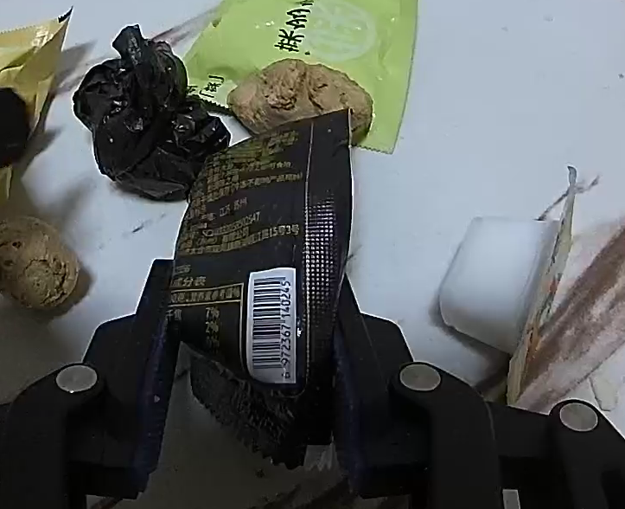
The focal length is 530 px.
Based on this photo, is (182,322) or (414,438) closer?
(414,438)

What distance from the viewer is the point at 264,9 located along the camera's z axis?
0.163 meters

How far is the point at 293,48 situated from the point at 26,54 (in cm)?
9.1

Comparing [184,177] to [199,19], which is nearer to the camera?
[184,177]

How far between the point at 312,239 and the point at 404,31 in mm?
96

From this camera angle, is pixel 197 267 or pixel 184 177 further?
pixel 184 177

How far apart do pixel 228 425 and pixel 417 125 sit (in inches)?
3.94

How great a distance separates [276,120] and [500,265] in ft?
0.232

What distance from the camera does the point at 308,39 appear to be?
15.6 centimetres

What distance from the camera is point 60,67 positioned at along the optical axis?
7.04 inches

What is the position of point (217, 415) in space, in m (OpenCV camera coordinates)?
(-0.019, 0.035, 0.110)

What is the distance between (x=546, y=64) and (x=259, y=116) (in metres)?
0.102

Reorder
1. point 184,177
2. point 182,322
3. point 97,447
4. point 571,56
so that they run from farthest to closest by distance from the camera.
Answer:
point 571,56, point 184,177, point 182,322, point 97,447

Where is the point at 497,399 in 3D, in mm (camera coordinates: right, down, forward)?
(44, 36, 119)

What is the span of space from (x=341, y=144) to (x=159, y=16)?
12.0cm

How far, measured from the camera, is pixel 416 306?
0.427ft

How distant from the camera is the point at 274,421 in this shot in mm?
98

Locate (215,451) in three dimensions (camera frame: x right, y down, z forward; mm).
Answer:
(-21, 46, 116)

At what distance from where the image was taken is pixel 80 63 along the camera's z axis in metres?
0.179

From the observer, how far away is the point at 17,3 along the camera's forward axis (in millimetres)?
205

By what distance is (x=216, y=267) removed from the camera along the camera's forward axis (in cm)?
10.7

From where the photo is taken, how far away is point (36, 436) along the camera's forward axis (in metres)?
0.066

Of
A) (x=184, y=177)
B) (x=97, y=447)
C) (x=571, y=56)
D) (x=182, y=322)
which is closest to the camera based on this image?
(x=97, y=447)
